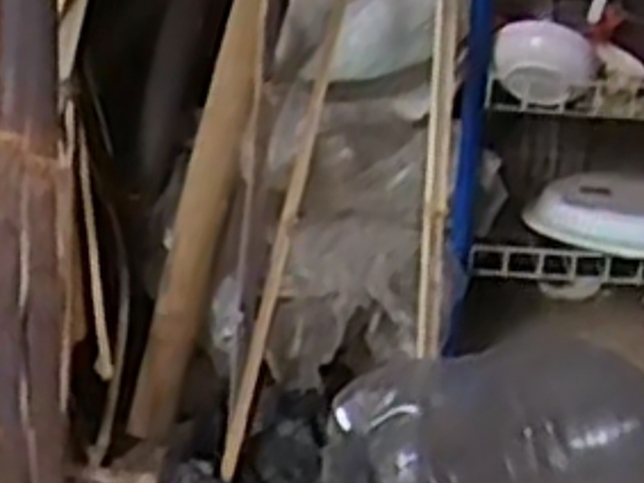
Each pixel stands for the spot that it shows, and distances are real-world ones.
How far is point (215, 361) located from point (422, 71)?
18.06 inches

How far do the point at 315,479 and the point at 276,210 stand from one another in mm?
324

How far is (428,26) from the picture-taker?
64.05 inches

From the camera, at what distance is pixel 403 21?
1.66 metres

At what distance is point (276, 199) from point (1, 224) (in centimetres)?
31.8

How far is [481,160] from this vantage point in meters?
1.77

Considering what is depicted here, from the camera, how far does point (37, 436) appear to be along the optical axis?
1.51 m

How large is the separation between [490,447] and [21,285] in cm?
54.9

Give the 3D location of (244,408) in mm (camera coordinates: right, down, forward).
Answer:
(-92, 201, 1624)

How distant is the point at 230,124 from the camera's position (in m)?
1.66

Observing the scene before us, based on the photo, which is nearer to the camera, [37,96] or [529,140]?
[37,96]

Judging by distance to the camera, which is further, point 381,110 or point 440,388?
point 381,110

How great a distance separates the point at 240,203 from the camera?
5.443 ft

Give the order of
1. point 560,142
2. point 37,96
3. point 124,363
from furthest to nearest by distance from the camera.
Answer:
point 560,142
point 124,363
point 37,96

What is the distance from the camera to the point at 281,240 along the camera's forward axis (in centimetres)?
158.2

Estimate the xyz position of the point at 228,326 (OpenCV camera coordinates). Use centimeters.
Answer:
(-11.4, 10.6, 167.3)

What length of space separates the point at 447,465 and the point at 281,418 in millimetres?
208

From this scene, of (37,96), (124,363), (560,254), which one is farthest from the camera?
(560,254)

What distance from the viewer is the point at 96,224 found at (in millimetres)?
1612

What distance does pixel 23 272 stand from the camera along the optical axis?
1.48 metres

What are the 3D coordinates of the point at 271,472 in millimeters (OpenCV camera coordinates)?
(-58, 271, 1579)

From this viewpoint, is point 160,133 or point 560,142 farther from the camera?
point 560,142

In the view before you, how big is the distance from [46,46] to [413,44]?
45.2cm
